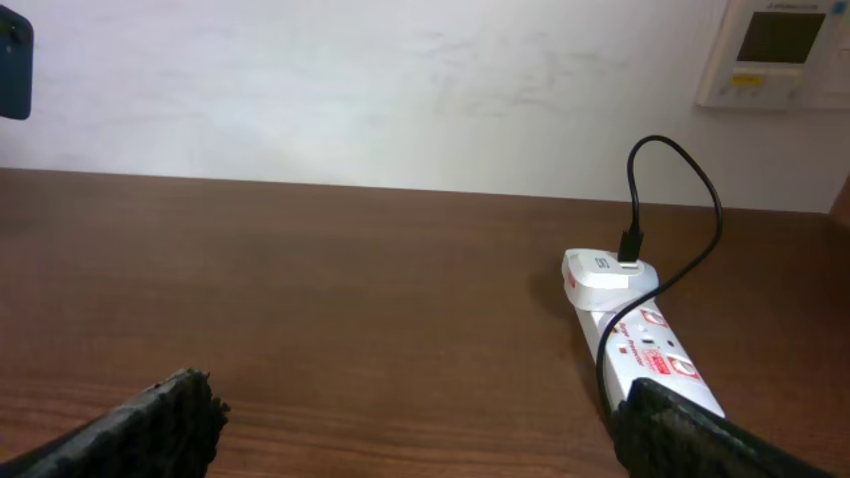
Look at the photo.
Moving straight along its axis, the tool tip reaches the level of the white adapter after 22.7 cm.
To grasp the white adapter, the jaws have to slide right.
